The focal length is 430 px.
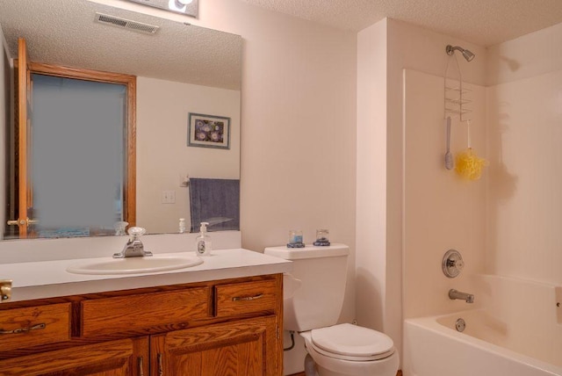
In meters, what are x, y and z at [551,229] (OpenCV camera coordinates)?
(1.69, 0.26, 2.65)

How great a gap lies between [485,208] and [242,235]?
5.85 ft

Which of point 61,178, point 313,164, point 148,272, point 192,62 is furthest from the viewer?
point 313,164

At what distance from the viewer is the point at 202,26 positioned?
223 cm

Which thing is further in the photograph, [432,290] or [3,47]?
[432,290]

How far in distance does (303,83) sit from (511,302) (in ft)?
6.38

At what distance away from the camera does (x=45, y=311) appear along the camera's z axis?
1352 mm

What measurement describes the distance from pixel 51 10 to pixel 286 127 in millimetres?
1287

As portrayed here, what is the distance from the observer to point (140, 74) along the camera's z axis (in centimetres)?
205

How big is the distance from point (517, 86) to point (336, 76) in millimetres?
1256

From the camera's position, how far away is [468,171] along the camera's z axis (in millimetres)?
2719

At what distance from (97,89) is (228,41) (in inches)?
28.9

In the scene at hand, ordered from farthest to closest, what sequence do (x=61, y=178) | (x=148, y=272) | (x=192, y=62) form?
1. (x=192, y=62)
2. (x=61, y=178)
3. (x=148, y=272)

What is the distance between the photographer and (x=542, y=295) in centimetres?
260

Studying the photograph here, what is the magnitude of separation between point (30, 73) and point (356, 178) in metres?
1.87

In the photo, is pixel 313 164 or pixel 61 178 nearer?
pixel 61 178

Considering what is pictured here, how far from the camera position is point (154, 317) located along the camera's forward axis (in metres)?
1.53

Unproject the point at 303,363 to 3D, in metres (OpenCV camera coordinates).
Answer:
(0.13, 1.03, 2.49)

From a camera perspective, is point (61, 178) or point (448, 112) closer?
point (61, 178)

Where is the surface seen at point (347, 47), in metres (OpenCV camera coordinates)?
(0.43, -0.90, 2.73)

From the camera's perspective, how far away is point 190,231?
2.16 meters

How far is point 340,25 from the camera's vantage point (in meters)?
2.64

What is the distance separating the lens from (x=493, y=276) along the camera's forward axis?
288 cm
